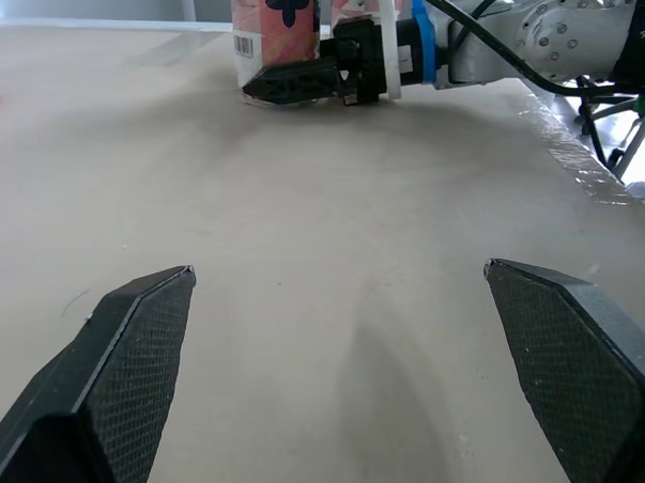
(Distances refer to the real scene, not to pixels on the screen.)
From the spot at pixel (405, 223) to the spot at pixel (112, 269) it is 12.7 cm.
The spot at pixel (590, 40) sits 27.8 cm from the camera.
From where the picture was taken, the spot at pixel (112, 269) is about 16.7 cm away.
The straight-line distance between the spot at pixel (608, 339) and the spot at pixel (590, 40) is 29.3 cm.
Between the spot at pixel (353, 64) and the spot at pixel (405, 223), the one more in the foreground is the spot at pixel (405, 223).
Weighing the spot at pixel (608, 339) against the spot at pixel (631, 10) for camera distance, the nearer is the spot at pixel (608, 339).
